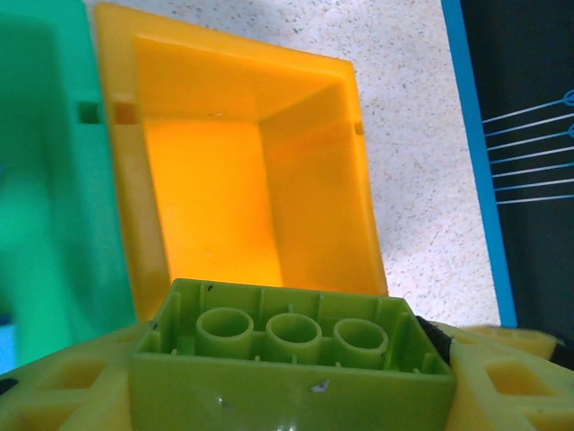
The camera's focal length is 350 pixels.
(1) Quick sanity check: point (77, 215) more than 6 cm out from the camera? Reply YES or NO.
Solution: YES
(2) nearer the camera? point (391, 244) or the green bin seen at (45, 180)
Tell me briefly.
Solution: That would be the green bin seen at (45, 180).
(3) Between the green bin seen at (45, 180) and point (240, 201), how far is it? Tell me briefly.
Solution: Close to 10.2 cm.
